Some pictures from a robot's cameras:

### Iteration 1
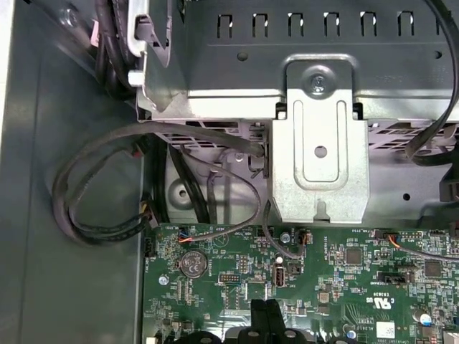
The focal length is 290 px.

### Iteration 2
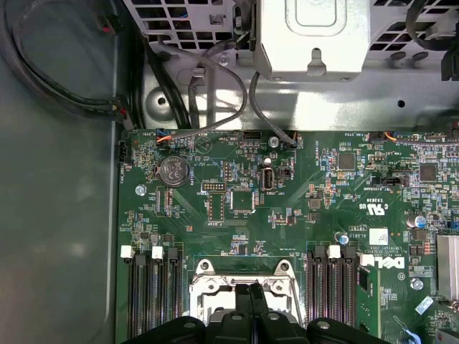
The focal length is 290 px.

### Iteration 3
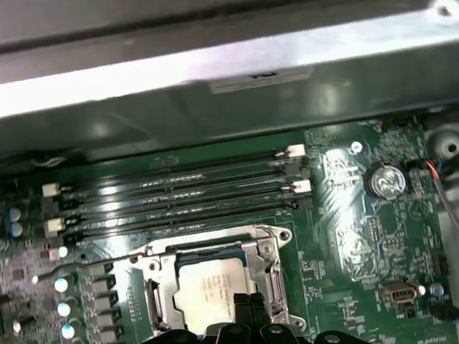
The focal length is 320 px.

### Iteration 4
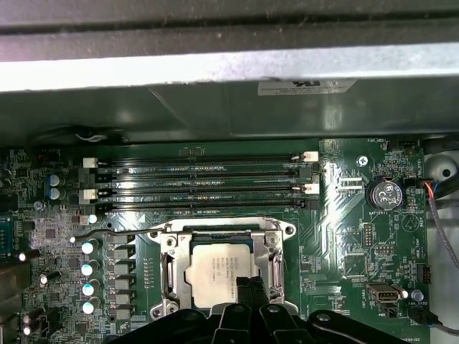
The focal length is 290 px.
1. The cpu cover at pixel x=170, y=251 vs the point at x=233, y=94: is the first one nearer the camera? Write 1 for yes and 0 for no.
0
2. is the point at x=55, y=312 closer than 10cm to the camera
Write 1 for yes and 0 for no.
0
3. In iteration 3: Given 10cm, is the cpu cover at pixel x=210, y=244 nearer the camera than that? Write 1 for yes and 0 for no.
0
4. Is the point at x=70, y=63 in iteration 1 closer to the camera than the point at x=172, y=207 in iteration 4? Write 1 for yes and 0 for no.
1
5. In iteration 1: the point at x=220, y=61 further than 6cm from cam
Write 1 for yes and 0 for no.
1
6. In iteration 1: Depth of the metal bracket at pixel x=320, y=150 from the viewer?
14.0cm
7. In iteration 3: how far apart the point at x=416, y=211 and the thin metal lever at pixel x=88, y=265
20.4cm
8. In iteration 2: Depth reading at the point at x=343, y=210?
20.0cm
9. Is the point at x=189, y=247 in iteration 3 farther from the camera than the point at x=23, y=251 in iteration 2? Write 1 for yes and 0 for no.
1
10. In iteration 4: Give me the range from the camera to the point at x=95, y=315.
19.9cm
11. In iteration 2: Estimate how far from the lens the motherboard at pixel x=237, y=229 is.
20.1cm
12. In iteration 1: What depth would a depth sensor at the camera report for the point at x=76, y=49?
12.7cm
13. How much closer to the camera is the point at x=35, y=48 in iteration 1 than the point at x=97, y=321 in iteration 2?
7.6cm
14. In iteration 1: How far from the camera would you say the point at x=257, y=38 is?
14.2cm
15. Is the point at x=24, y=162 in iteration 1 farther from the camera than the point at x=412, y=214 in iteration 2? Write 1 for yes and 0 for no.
0
